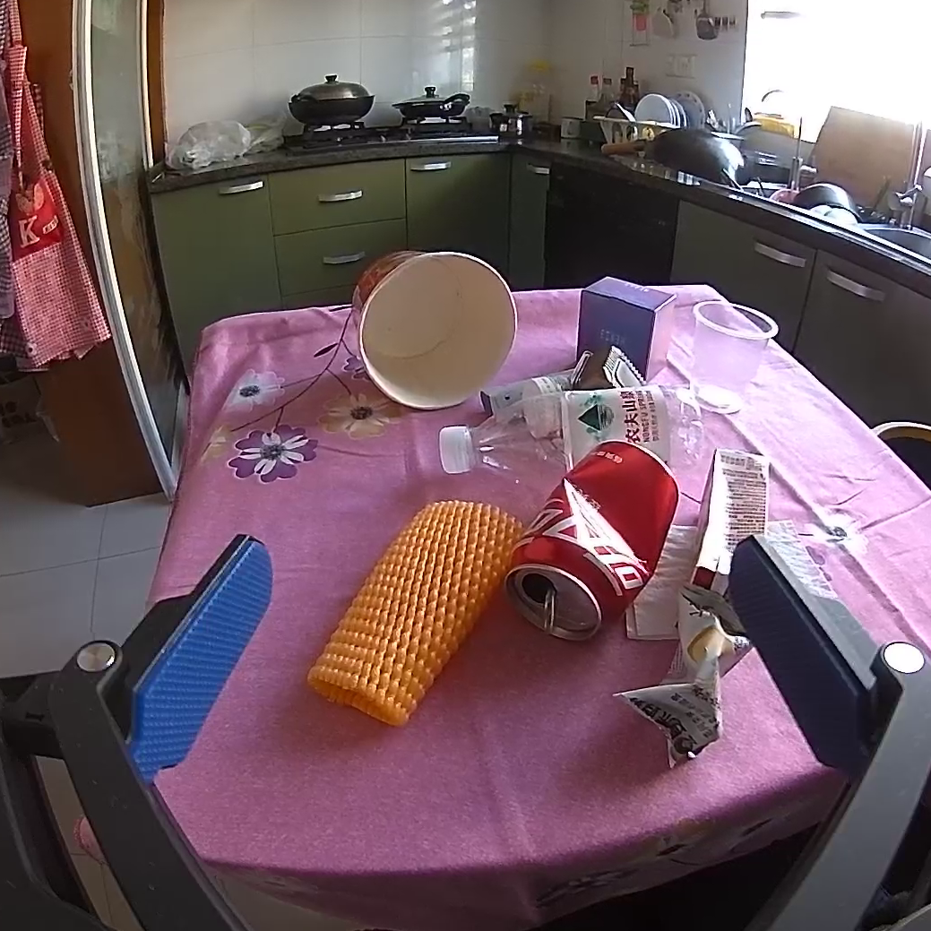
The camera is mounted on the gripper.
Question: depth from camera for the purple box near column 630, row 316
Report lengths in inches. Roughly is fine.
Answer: roughly 19 in

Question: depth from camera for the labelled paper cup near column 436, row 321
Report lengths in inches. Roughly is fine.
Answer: roughly 18 in

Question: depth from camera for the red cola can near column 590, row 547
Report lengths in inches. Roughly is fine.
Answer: roughly 10 in

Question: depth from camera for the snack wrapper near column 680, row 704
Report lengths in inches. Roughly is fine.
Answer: roughly 8 in

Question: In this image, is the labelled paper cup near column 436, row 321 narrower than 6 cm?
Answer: no

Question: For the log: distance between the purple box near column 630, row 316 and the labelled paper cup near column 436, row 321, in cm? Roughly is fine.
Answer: roughly 17 cm

